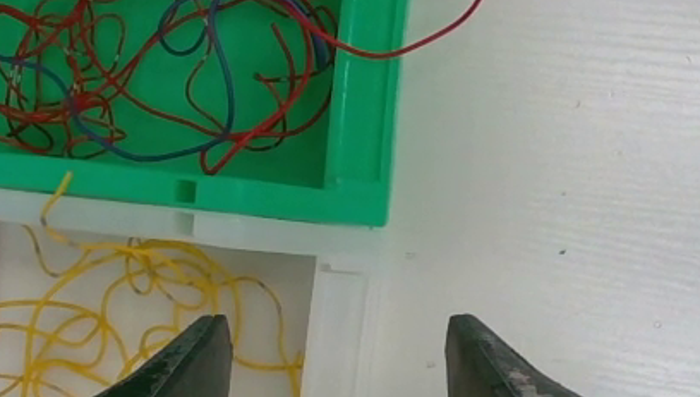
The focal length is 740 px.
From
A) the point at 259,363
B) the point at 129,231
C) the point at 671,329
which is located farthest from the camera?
the point at 259,363

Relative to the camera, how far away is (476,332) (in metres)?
0.129

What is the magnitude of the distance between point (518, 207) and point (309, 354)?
0.099 metres

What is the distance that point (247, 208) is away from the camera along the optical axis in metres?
0.229

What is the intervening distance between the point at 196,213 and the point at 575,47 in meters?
0.157

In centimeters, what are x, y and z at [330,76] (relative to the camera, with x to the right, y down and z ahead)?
(-0.8, -4.8, 29.5)

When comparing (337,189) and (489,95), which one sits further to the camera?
(489,95)

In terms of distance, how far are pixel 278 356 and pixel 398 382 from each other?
49 millimetres

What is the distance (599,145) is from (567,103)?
0.065 feet

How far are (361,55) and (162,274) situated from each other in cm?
12.2

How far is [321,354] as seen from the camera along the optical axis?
25.4 cm

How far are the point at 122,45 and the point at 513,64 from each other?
0.519 ft

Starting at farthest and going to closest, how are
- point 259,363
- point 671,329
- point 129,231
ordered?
point 259,363
point 671,329
point 129,231

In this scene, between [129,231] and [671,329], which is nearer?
[129,231]

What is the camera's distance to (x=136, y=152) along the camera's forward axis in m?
0.305

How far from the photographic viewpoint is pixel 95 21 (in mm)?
308

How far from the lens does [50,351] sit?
0.305 m

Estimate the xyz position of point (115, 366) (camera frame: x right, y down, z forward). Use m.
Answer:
(-0.097, 0.070, 0.302)

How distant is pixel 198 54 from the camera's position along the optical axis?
0.304m

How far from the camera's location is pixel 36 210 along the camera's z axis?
234 millimetres

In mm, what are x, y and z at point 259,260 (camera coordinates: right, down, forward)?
(-36, 25, 295)

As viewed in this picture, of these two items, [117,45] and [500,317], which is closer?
[500,317]

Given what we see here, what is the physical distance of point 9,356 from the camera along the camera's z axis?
1.000 ft
